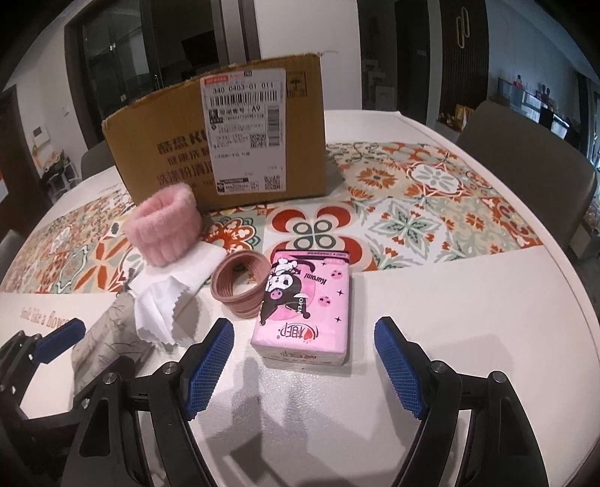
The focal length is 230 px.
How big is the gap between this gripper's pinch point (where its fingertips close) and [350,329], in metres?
0.032

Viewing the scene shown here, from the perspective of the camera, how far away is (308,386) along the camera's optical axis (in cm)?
11.8

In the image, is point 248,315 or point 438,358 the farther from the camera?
point 248,315

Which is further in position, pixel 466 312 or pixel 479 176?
pixel 479 176

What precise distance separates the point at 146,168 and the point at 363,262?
233 millimetres

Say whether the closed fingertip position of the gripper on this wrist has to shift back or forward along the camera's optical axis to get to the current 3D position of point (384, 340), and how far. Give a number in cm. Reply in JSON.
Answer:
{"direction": "back", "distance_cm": 2.7}

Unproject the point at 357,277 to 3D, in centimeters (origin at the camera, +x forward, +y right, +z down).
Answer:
(16.8, 4.0, 1.4)

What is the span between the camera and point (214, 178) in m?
0.212

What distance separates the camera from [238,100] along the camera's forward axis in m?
0.157

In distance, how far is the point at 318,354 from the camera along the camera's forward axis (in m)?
0.112

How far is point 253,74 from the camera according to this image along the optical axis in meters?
0.141

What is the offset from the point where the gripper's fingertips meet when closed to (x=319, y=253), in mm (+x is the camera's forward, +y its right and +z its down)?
(21, 9, -40)

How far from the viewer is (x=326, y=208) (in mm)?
228

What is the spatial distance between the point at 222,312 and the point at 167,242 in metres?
0.082

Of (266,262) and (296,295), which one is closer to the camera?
(296,295)

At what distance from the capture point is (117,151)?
164 millimetres

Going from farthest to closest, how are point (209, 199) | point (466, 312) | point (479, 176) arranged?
point (479, 176) > point (209, 199) > point (466, 312)

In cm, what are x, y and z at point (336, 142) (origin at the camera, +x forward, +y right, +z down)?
(36.4, 5.7, -20.0)

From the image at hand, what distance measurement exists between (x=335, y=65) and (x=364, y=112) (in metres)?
0.848

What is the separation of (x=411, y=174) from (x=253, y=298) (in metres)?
0.259

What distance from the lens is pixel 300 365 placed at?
12.8cm

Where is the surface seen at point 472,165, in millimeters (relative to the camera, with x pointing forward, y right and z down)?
(297, 293, -161)

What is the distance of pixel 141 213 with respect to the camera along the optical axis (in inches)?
7.06

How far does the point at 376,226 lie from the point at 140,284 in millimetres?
228

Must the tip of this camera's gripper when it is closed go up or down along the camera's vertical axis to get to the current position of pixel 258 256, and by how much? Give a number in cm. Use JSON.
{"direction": "up", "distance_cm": 3.8}

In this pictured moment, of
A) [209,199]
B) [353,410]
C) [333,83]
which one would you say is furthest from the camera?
[333,83]

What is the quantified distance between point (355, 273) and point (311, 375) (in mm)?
82
